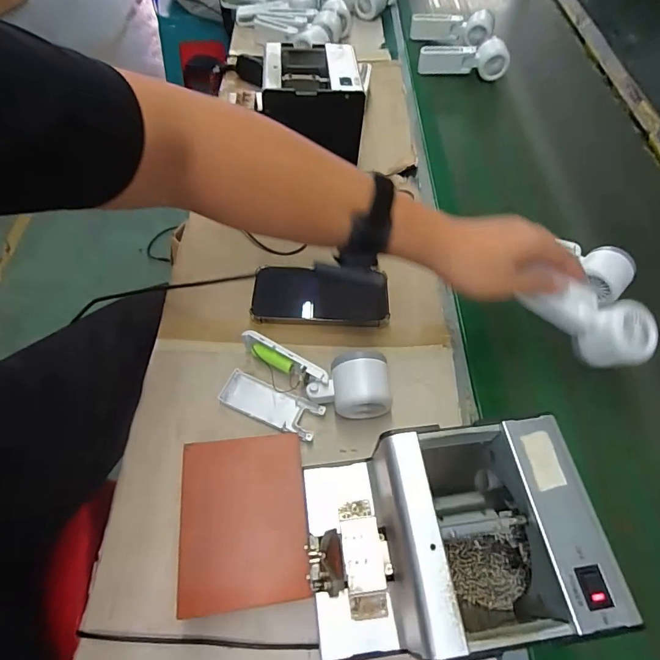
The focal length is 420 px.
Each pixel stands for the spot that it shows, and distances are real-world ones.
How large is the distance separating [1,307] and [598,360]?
1.93 meters

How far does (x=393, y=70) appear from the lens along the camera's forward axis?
82.7cm

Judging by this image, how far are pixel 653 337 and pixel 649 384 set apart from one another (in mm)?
314

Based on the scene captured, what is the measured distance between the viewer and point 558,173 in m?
0.79

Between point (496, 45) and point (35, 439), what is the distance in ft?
3.33

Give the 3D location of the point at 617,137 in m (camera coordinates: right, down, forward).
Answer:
(0.541, -0.361, 0.796)

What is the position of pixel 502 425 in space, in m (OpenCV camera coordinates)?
(0.118, 0.065, 0.290)

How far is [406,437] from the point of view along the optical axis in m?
0.28

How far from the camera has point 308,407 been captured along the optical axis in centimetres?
44.1

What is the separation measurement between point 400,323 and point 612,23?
1515 mm

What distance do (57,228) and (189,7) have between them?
104.9 cm

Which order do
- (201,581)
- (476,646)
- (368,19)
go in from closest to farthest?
(476,646)
(201,581)
(368,19)

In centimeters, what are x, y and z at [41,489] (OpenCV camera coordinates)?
(-36.0, 19.9, 52.9)

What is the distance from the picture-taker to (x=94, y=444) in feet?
1.81

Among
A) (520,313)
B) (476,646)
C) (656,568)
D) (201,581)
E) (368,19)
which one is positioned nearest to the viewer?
(476,646)

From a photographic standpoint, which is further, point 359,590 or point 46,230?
point 46,230

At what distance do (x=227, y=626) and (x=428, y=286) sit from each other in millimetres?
403

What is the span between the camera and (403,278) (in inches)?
21.03

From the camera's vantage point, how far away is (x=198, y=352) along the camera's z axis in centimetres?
47.5

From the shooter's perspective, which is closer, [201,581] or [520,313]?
[201,581]

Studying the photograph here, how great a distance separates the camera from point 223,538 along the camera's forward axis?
13.68 inches

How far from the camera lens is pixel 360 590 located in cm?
27.4

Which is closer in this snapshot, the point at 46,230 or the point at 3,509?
the point at 3,509
